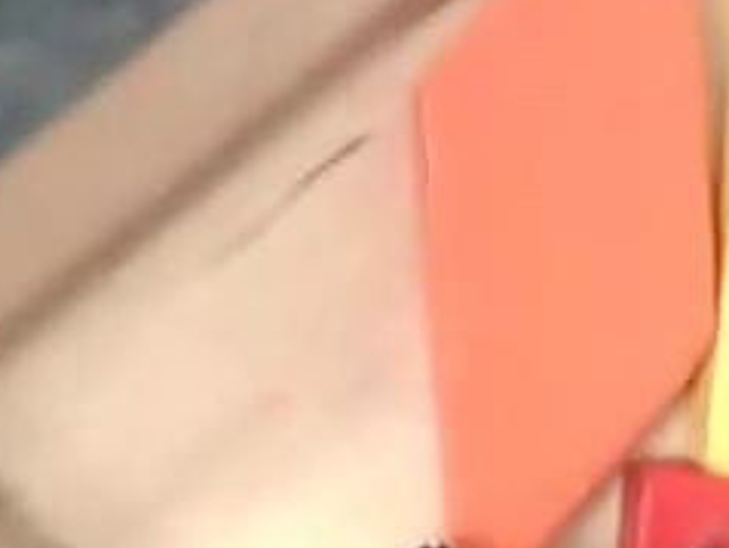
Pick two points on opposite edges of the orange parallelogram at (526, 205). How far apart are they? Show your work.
True size ≈ 2.8 cm
Edge pixels: (415, 210), (715, 197)
Size in the image = sqrt((715 - 415)^2 + (210 - 197)^2) = 300 px
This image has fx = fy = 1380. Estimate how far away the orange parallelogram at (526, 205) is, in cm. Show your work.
Distance from the camera = focal length * true size / size in the image = 1380 * 2.8 / 300 = 12.9 cm
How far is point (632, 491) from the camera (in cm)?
13.1
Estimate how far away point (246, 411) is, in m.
0.126
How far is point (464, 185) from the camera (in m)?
0.125
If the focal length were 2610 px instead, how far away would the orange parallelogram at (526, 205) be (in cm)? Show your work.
Distance from the camera = focal length * true size / size in the image = 2610 * 2.8 / 300 = 24.4 cm
